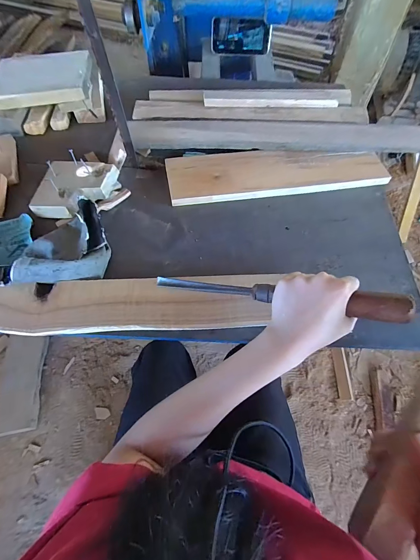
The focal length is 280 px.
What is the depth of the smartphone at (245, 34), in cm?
72.7
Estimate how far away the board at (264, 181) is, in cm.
50.6
